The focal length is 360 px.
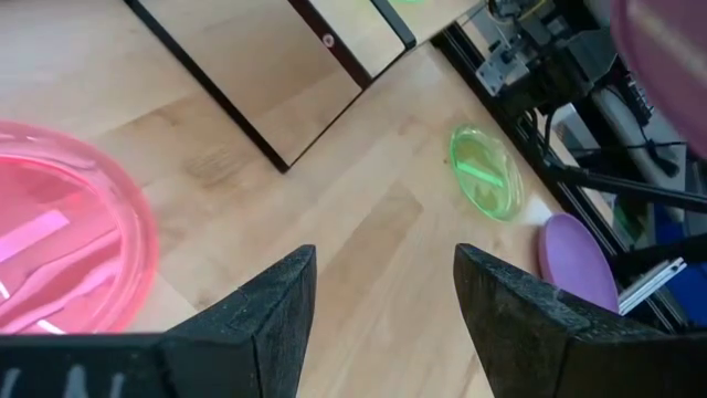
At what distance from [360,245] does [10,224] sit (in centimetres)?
25.0

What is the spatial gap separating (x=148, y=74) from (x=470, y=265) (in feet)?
0.984

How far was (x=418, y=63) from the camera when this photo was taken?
527 mm

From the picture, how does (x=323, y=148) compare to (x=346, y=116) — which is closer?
(x=323, y=148)

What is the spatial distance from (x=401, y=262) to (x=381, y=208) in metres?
0.060

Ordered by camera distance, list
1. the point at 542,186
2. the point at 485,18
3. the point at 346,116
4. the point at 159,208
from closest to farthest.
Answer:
1. the point at 159,208
2. the point at 346,116
3. the point at 542,186
4. the point at 485,18

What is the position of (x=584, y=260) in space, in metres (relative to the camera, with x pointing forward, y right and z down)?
(0.580, 0.373, 0.094)

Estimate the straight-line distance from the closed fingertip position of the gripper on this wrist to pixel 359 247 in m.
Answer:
0.237

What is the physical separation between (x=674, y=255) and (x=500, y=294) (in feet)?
2.323

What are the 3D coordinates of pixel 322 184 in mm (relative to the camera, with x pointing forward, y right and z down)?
(347, -33, -18)

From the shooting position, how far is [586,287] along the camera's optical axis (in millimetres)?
558

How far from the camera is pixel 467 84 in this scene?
1.937 ft

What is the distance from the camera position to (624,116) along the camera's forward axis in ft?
2.703

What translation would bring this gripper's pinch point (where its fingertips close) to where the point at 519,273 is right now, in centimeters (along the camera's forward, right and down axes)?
(-2.5, 2.9, -0.2)

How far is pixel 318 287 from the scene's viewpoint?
1.000ft

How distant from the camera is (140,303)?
0.749 feet

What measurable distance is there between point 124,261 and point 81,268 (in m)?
0.022

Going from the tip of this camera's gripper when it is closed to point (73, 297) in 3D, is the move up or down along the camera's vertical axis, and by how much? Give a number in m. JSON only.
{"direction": "down", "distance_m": 0.037}

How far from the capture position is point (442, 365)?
351 millimetres

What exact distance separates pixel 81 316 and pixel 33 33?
0.200 m

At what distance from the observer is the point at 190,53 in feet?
1.030

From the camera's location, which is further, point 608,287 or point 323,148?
point 608,287

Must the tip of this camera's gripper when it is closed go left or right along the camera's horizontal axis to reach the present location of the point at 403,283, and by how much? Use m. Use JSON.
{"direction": "right", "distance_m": 0.037}

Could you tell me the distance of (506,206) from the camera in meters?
0.525

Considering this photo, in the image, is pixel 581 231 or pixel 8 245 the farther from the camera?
pixel 581 231

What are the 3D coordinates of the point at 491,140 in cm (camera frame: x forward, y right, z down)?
(56.3, 21.2, -9.7)

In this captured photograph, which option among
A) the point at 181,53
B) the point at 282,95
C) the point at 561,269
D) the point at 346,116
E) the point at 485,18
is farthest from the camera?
the point at 485,18
